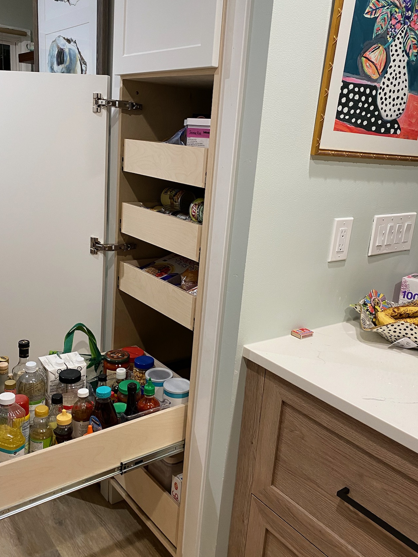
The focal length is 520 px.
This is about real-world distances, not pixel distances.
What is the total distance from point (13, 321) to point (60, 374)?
1.89ft

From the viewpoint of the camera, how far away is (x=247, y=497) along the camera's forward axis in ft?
4.56

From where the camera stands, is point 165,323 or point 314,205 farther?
point 165,323

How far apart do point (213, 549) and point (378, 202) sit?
3.61ft

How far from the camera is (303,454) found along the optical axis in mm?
1206

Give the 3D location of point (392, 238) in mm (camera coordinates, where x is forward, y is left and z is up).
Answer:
(1585, -559, 120)

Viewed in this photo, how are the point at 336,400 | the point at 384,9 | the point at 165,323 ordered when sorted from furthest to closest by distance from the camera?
the point at 165,323 > the point at 384,9 > the point at 336,400

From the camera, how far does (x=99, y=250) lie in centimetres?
180

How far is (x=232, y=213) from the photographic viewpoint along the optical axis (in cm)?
120

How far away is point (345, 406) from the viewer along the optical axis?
3.49 ft

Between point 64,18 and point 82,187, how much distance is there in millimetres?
689

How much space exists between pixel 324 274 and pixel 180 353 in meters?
0.85

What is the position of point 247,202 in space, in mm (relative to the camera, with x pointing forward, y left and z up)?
(1210, -90, 178)

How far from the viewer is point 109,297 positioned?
73.6 inches

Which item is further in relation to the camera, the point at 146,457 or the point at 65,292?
the point at 65,292

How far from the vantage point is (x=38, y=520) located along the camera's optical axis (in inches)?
72.6

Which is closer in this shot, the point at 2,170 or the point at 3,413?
the point at 3,413

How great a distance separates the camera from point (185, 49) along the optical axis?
1.27 m

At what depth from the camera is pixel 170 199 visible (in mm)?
1730

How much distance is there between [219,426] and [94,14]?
138 cm

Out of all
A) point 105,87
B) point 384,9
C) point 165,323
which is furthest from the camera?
point 165,323

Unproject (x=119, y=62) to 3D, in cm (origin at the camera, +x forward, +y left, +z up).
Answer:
(157, 27, 65)

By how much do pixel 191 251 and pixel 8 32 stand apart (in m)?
3.95
